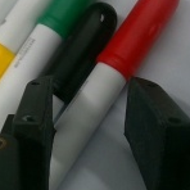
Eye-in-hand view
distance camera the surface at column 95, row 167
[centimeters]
Approx. 12.1 cm
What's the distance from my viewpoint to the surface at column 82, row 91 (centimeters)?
Approx. 11.6 cm
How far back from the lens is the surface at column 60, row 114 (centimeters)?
Approx. 11.7 cm
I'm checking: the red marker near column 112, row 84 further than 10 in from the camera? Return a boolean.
False
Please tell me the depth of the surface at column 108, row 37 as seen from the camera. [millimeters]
Approx. 124 mm
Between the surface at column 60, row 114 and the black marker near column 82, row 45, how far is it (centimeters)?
Approx. 3.1 cm
